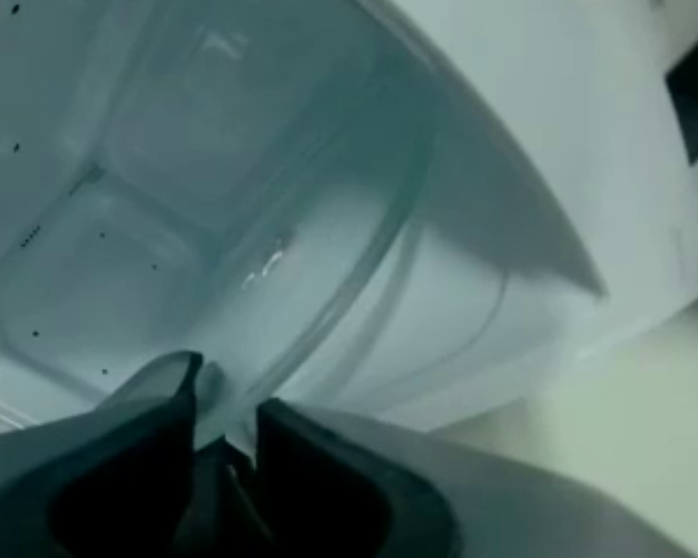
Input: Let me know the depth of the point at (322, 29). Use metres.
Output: That's 0.242m.
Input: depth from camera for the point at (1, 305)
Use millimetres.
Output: I'd say 177mm.
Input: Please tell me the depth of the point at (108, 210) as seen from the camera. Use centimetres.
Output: Around 29.8cm.
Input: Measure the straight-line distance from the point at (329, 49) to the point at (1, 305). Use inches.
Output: They're about 13.1in apart.
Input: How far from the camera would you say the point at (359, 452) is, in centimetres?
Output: That's 8.0cm.
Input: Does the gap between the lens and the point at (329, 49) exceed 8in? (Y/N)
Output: Y
